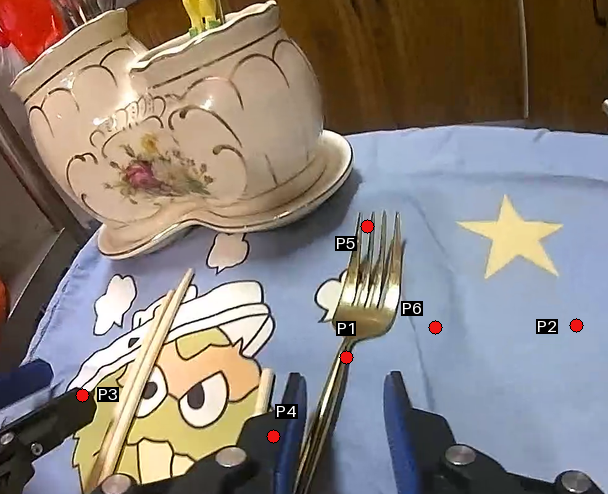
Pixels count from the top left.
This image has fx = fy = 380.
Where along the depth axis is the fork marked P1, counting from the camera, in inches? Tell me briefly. 5.7 inches from the camera.
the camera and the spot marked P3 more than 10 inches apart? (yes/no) No
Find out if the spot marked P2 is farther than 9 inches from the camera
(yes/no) No
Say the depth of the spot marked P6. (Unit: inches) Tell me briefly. I'd estimate 5.5 inches.
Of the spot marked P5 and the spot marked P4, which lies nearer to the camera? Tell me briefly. The spot marked P4 is closer.
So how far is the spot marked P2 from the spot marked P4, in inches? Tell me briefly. Around 4.7 inches, point to point.
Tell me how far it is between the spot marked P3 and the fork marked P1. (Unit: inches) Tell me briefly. 4.7 inches
